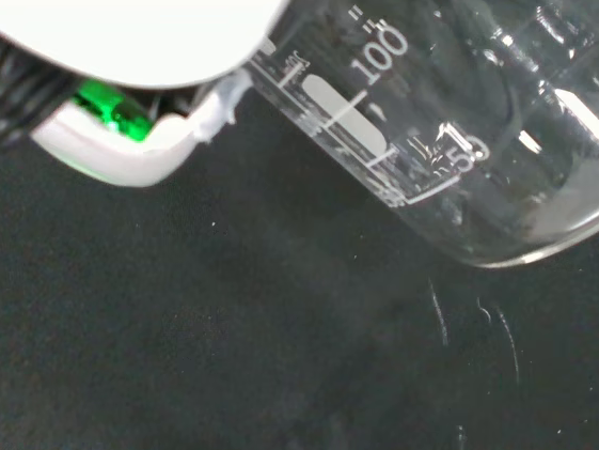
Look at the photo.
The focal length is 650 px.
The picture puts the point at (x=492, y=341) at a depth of 274 millimeters.
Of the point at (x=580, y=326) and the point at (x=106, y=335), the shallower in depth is the point at (x=106, y=335).
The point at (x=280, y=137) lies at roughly 244 millimeters from the camera.
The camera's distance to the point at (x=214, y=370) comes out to 239 millimeters.
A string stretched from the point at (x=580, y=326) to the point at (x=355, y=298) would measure 107 millimeters.
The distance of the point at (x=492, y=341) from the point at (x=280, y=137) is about 124 millimeters.
